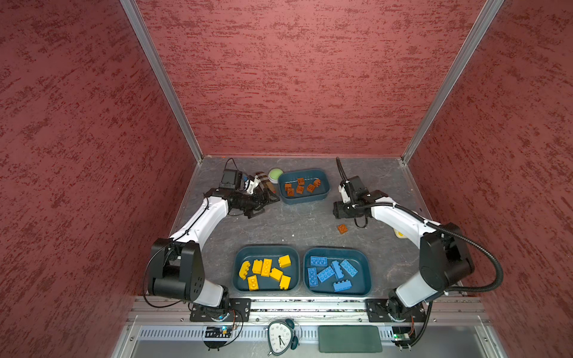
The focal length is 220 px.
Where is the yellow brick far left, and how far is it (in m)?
(243, 270), 0.813 m
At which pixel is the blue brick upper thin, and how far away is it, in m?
(320, 260), 0.849 m
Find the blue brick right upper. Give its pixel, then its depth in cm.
(337, 271), 81.6 cm
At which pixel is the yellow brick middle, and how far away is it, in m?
(276, 274), 0.809 m
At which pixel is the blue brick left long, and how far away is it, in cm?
(312, 272), 84.4 cm
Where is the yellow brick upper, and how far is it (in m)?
(252, 280), 0.805 m
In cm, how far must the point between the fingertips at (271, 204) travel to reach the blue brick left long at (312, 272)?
30.8
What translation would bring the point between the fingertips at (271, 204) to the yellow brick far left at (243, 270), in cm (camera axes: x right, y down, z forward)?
-10.0, 24.3, -4.3
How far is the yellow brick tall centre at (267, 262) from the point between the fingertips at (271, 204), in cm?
22.9
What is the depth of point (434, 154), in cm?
104.4
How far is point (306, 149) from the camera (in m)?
1.256
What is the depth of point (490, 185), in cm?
74.6
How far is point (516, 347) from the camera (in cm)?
65.1
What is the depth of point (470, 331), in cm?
74.1
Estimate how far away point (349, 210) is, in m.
0.784
